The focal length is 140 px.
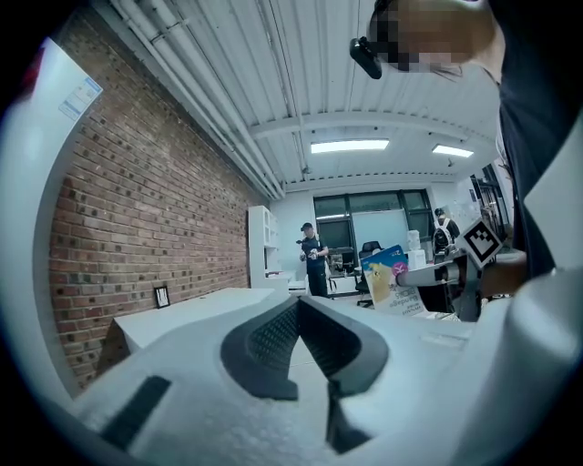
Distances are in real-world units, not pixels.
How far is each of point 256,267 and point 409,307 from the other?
2.076 metres

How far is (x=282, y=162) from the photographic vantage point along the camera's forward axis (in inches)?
106.46

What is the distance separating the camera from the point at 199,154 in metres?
1.210

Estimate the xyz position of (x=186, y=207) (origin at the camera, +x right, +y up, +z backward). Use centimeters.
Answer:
(-101.3, 20.7, -106.2)

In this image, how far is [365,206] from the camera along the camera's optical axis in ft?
11.862

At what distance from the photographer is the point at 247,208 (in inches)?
92.05

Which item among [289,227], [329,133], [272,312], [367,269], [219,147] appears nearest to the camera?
[272,312]

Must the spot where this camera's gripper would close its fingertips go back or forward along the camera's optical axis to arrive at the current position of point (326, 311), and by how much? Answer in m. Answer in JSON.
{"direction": "back", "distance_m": 0.031}

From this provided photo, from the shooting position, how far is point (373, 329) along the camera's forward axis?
53 millimetres

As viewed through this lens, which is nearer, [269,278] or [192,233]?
[192,233]

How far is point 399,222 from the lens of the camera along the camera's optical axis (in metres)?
3.363

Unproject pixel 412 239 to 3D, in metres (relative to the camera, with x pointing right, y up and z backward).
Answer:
(2.832, -0.256, -2.754)

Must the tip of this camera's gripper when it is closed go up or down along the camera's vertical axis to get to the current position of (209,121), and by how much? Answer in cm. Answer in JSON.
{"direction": "up", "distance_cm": 122.8}

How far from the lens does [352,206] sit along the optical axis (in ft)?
12.040

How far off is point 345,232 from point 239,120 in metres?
3.323

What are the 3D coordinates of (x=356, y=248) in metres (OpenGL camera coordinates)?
(1.594, -0.492, -3.414)

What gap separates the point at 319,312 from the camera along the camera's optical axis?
0.265 feet

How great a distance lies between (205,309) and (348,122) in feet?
8.375

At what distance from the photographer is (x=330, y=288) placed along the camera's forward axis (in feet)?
9.549

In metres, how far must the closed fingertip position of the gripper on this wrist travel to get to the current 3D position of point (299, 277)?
3.114

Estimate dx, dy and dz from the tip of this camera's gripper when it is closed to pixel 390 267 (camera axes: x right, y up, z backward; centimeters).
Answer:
(17.0, -1.8, -11.4)

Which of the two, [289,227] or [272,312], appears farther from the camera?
[289,227]

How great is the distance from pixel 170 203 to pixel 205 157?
0.758 meters

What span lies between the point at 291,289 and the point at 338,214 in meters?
2.513

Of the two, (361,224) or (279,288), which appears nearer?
(279,288)

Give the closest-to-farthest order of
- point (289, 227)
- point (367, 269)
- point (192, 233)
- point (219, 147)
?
point (367, 269), point (192, 233), point (219, 147), point (289, 227)

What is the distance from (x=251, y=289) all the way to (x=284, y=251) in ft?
5.954
